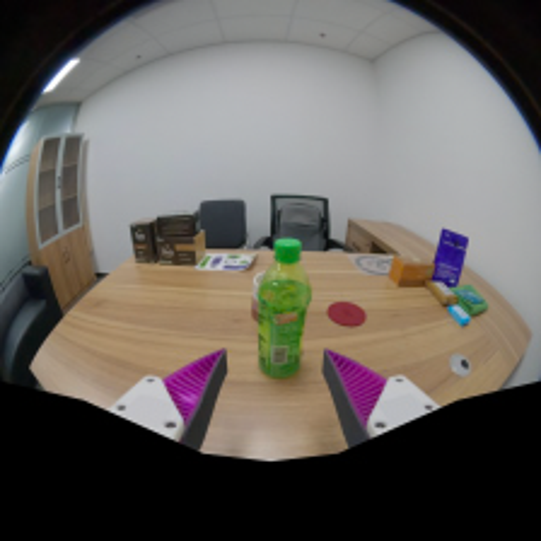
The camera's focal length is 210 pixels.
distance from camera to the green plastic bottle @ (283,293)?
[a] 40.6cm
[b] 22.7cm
b
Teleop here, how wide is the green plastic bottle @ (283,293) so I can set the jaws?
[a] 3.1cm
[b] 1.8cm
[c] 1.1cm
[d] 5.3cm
d
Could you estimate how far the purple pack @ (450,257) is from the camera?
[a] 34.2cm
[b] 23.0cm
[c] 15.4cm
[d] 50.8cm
d
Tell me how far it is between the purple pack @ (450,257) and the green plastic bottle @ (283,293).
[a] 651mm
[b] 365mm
a
